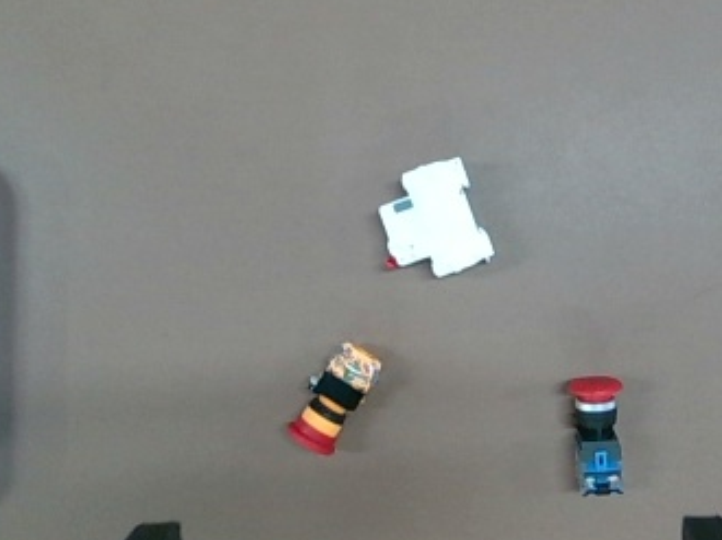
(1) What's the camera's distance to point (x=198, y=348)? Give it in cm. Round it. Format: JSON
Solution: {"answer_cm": 65}
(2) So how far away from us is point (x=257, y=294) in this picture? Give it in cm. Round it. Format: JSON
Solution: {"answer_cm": 65}
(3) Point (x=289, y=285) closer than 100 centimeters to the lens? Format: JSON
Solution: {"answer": true}
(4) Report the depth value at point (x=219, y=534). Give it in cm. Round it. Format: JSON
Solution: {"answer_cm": 65}
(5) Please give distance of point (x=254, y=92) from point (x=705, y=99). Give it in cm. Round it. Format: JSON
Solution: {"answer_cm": 33}
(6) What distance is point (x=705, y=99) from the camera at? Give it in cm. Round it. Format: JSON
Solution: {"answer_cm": 59}
